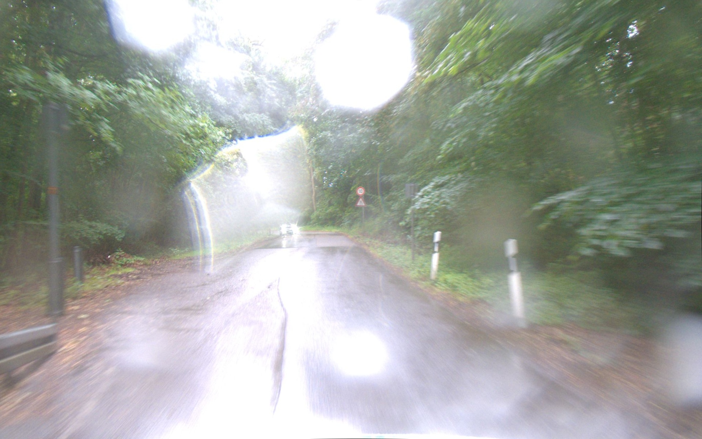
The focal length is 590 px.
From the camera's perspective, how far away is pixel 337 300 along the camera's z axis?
11.1 metres

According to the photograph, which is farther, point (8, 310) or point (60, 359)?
point (8, 310)

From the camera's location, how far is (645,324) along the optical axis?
324 inches

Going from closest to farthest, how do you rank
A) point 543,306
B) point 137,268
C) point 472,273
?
point 543,306
point 472,273
point 137,268

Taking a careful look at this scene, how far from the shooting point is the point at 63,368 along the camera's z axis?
6150 mm

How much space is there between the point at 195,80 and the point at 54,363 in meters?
19.3

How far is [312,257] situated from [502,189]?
377 inches

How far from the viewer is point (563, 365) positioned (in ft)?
20.2

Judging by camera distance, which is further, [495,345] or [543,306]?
[543,306]

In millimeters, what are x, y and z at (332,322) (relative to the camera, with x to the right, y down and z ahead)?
(-348, 1482, 8627)

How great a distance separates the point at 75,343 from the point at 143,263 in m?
14.9

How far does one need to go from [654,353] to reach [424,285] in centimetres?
690

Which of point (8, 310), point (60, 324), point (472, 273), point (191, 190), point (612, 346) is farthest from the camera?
point (191, 190)

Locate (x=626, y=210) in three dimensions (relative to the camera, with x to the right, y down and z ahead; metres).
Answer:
(2.90, -0.06, 6.34)

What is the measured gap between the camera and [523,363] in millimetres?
8146

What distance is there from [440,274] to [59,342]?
9543mm

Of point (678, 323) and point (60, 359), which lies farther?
point (678, 323)

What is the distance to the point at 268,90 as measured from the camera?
43296 mm

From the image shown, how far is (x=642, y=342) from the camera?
287 inches

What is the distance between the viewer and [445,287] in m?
12.7

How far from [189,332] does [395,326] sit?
2.82 m

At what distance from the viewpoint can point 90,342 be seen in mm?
7368

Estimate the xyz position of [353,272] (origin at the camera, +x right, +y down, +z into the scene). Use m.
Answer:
(-0.11, 1.53, 16.70)
